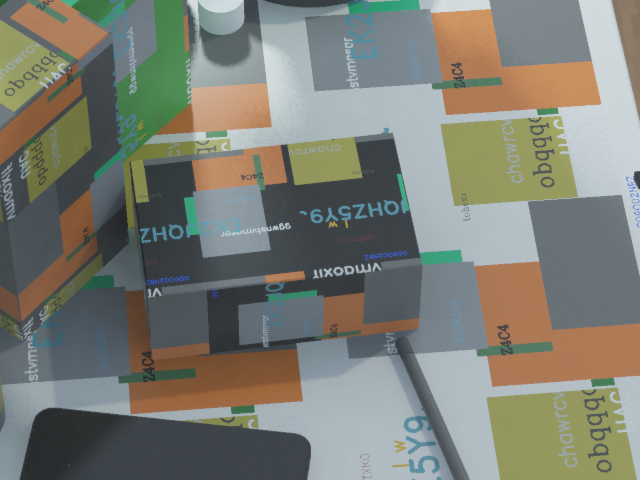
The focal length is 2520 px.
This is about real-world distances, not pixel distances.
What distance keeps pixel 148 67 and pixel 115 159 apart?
0.094 meters

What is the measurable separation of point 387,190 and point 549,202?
0.421 ft

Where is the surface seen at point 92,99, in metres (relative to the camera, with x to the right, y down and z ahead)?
(-0.127, -0.079, 1.412)

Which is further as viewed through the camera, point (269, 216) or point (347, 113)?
point (347, 113)

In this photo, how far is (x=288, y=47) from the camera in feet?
5.385

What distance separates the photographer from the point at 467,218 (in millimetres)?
1554

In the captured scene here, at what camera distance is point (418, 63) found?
64.32 inches

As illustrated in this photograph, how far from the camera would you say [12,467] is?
143.8cm

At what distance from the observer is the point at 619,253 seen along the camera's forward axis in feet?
5.046

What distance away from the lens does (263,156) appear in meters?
1.501

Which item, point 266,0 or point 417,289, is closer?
point 417,289

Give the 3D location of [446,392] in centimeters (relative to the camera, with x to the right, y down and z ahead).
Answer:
(7.4, 8.9, 147.3)

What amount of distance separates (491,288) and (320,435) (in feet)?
0.488

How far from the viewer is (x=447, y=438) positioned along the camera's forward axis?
4.734 ft

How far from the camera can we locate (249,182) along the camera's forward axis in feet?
4.884

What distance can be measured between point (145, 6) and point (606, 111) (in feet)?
1.023

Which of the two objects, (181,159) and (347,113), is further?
(347,113)
